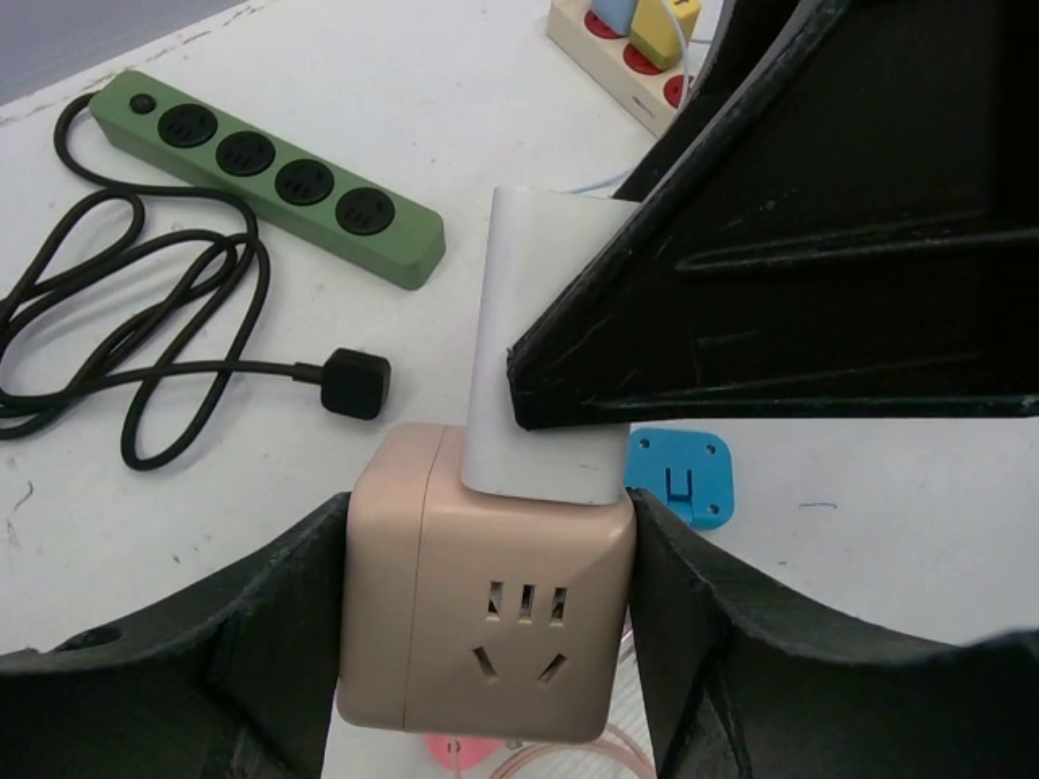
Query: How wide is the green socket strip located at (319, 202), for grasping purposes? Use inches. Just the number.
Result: 1.9
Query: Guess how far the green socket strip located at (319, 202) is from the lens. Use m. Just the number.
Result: 0.395
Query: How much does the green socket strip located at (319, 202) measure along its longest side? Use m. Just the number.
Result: 0.252
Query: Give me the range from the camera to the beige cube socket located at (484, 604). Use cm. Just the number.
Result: 11.8
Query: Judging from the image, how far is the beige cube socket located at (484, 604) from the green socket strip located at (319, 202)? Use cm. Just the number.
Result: 34.3
